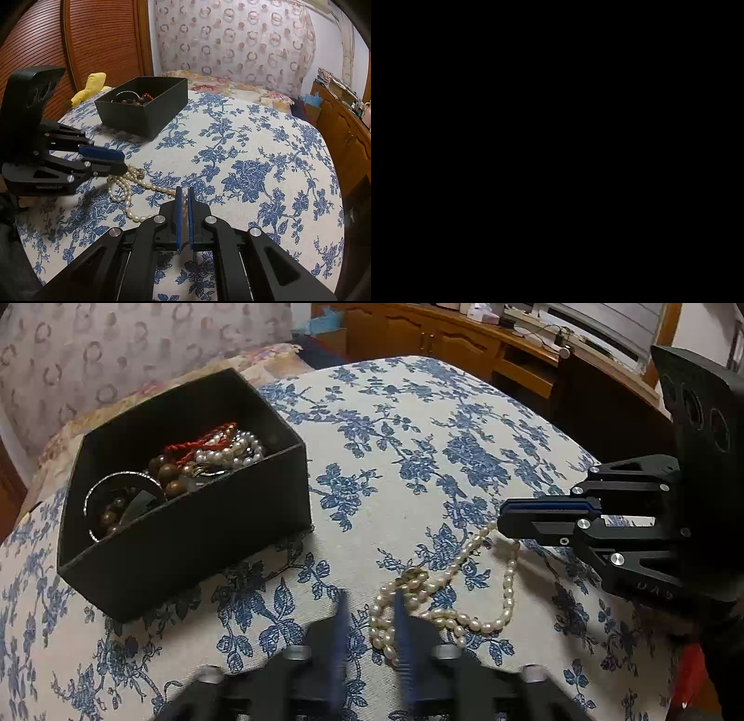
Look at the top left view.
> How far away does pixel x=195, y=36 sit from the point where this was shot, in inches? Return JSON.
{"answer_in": 58.2}
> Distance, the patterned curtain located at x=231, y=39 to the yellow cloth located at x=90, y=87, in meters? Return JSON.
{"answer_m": 1.814}
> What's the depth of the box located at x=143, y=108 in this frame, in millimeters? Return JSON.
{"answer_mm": 167}
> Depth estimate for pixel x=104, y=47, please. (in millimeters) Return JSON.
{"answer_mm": 705}
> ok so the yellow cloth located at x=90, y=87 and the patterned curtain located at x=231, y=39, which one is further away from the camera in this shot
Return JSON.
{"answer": "patterned curtain"}
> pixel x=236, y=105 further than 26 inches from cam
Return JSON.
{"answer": false}
